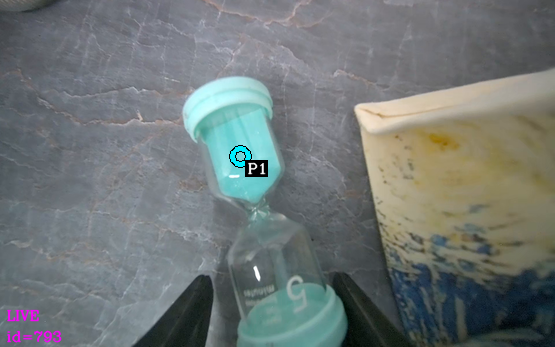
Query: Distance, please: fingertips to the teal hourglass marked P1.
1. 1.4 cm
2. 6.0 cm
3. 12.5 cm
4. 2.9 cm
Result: 2
